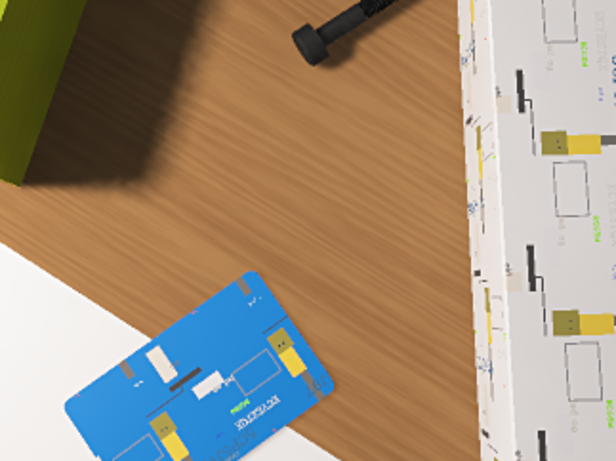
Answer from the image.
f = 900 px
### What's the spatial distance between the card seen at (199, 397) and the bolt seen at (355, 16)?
15.3 cm

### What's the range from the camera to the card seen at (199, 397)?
33.5 cm

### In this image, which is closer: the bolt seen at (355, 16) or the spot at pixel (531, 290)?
The spot at pixel (531, 290)

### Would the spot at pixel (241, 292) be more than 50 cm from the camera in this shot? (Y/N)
N

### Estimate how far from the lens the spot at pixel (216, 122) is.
34.4 cm

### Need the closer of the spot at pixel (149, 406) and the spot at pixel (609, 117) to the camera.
The spot at pixel (609, 117)

